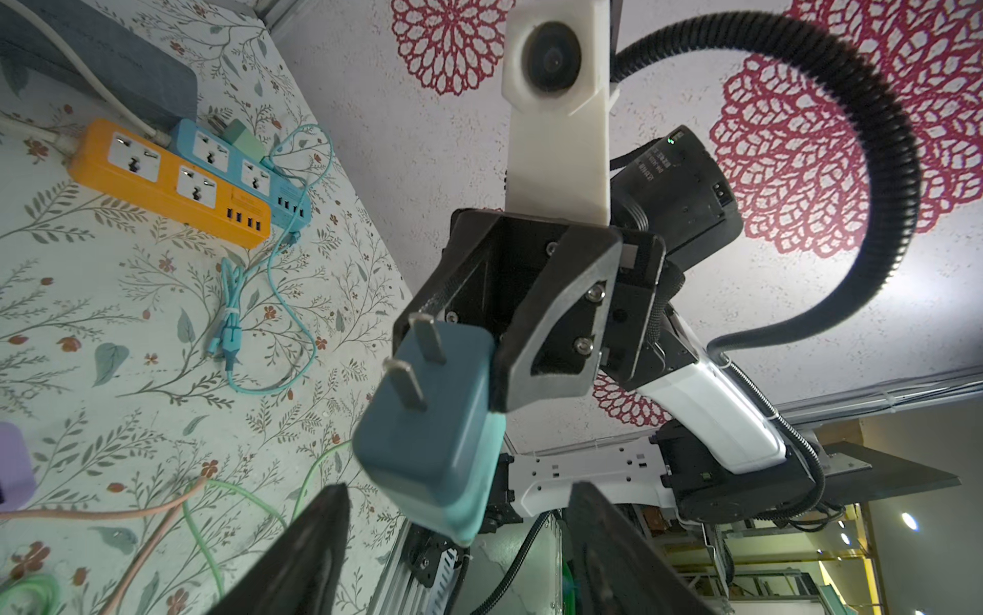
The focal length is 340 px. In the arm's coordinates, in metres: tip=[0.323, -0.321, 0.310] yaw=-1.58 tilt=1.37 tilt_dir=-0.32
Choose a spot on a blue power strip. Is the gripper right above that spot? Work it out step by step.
Blue power strip: pixel (251, 170)
Spot straight below the gripper: (71, 575)
Error right in the picture ≈ -0.060 m, ignoring height (the point only appears right of the landing spot because of the viewpoint)
Error up in the picture ≈ 0.357 m
Picture right, in the arm's axes = (cos(yaw), sin(yaw)) = (cos(-1.58), sin(-1.58)) = (-0.009, -1.000)
Picture up, in the arm's axes = (-sin(yaw), cos(yaw)) = (1.000, -0.009)
Move = error right * picture right + error up * picture up = -0.060 * (-0.009, -1.000) + 0.357 * (1.000, -0.009) = (0.358, 0.057) m
Goal = tip + move = (0.323, -0.321) + (0.358, 0.057) = (0.681, -0.264) m
Length of the move = sqrt(0.358^2 + 0.057^2) = 0.363 m
Lined up (within 0.02 m)? 0.363 >= 0.02, so no
